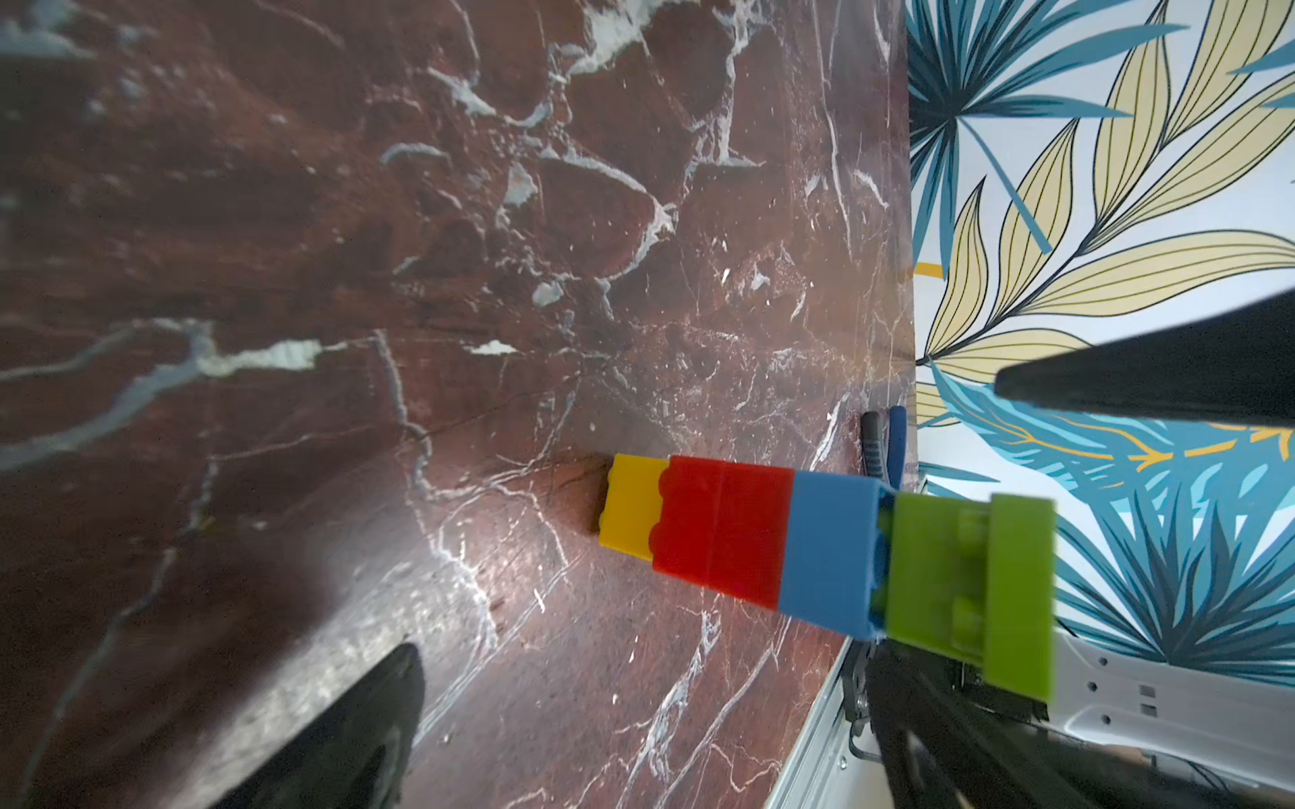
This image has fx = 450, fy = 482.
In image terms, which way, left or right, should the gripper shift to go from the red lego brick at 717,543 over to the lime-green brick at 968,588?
Right
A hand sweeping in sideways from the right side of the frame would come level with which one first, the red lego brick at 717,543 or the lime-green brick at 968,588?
The lime-green brick
